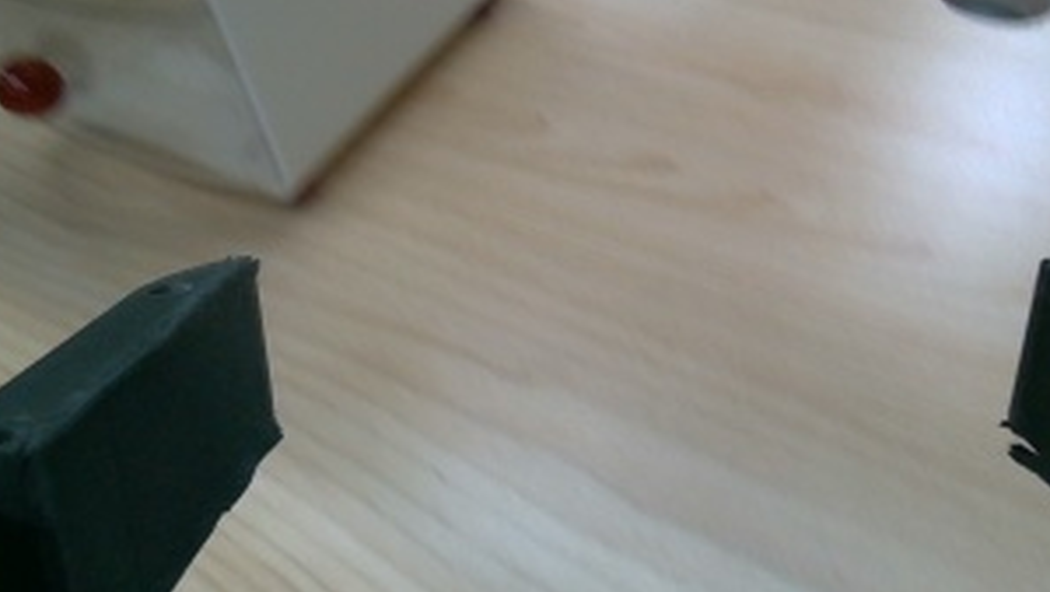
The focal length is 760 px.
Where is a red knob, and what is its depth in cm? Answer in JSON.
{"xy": [29, 85], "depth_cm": 24.9}
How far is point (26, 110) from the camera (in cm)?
25.3
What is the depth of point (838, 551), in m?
0.177
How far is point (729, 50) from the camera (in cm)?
30.3
